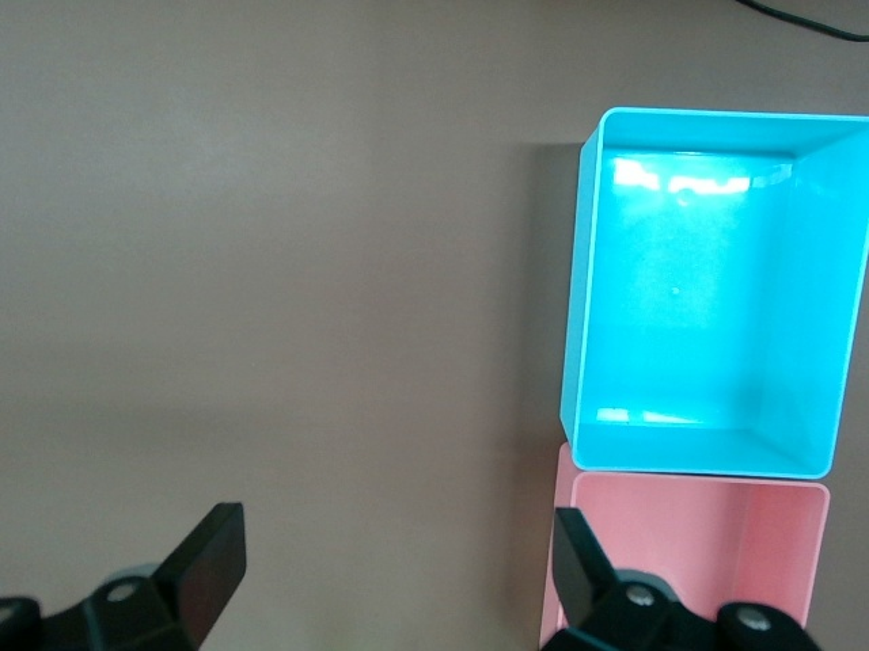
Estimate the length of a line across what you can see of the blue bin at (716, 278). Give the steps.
Real size ≈ 31.6 cm
Edges: (707, 473), (724, 112)
Size in pixels = √((724 - 707)² + (473 - 112)²) = 361 px
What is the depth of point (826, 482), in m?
0.590
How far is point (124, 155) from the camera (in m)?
0.545
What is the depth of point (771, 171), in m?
0.539
